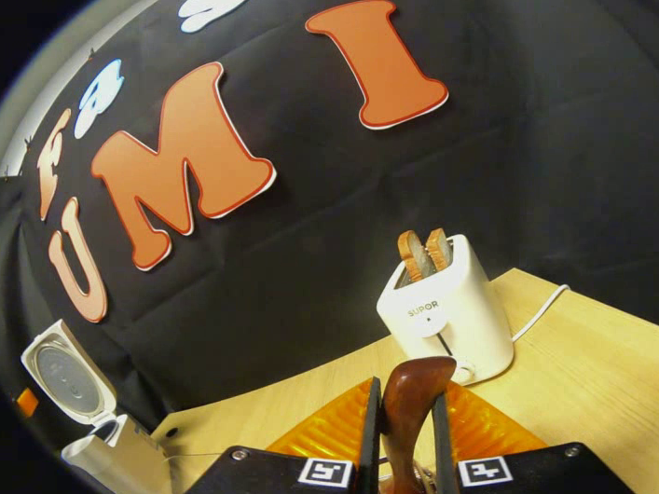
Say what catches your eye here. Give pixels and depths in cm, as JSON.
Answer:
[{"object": "desk", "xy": [641, 375], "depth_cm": 13.5}, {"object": "toaster", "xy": [446, 309], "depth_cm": 27.6}]

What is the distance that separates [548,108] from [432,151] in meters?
0.23

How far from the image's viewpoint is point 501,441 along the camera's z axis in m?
0.07

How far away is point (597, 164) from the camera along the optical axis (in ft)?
1.04

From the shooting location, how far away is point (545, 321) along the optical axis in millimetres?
314

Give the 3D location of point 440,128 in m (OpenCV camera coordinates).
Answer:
(0.166, -0.217, 0.417)

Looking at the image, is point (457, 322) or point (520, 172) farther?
point (520, 172)

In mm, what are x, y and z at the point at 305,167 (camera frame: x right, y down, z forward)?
(-42, -138, 449)

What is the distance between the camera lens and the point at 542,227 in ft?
1.48

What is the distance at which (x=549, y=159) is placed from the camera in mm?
393

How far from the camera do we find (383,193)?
0.46m

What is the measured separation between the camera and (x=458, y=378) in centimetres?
28.3

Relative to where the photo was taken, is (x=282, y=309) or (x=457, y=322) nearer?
(x=457, y=322)

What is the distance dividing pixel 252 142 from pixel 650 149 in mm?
617

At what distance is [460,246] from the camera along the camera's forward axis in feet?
1.17

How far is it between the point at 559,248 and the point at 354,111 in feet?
1.52

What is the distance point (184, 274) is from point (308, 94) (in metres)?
0.41

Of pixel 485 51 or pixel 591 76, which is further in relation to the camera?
pixel 485 51
